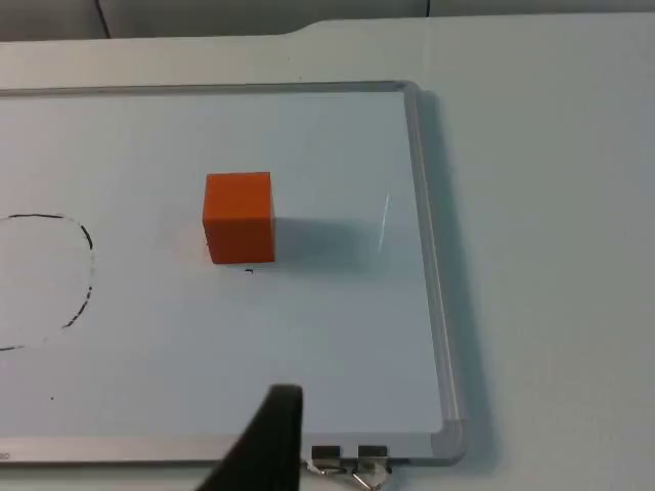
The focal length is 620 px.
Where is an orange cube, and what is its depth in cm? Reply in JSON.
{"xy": [237, 212], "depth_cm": 44.1}
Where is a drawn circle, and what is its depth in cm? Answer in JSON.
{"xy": [46, 250], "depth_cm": 49.7}
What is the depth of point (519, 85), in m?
0.630
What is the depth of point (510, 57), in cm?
66.3
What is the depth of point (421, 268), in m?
0.476
